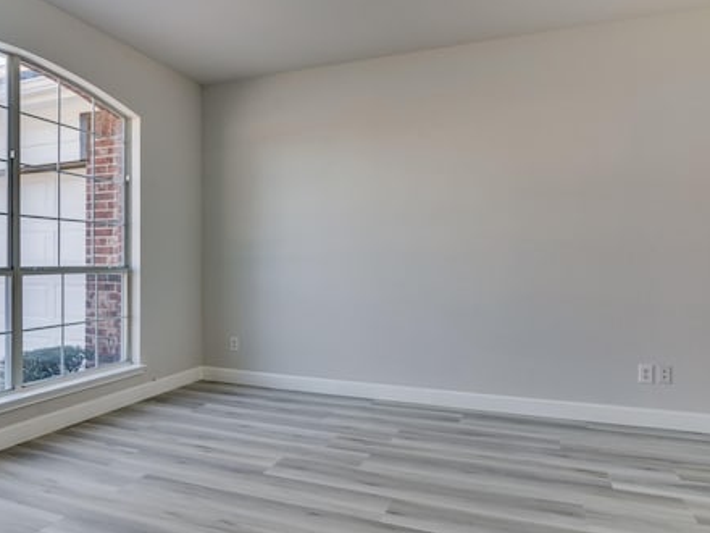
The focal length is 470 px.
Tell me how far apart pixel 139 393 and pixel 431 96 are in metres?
3.14

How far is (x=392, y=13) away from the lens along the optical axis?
2923 millimetres

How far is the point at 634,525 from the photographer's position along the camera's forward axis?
1904mm

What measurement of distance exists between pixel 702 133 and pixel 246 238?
11.0 feet

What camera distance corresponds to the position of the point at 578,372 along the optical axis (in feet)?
10.3

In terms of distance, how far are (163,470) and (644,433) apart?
111 inches

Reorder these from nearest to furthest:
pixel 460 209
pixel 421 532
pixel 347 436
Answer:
pixel 421 532
pixel 347 436
pixel 460 209

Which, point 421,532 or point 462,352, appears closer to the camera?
point 421,532

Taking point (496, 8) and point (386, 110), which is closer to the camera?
point (496, 8)

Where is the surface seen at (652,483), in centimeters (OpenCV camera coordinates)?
(143, 104, 226)

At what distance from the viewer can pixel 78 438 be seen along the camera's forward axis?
2800 millimetres

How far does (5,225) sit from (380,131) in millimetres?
2540

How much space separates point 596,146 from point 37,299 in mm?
3769

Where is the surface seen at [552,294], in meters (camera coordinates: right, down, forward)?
(1.35, 0.19, 3.19)

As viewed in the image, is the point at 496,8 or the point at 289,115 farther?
the point at 289,115

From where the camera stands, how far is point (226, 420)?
3.13 m

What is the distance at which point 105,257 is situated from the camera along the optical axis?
3473 mm

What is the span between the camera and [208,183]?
415cm

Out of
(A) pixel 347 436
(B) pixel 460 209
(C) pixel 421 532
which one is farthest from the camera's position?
(B) pixel 460 209

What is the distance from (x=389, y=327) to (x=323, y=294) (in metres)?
0.60

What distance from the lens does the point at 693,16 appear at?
114 inches

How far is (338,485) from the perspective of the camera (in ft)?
7.37

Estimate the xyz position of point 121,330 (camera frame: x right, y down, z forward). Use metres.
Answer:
(-1.79, 0.49, 3.59)
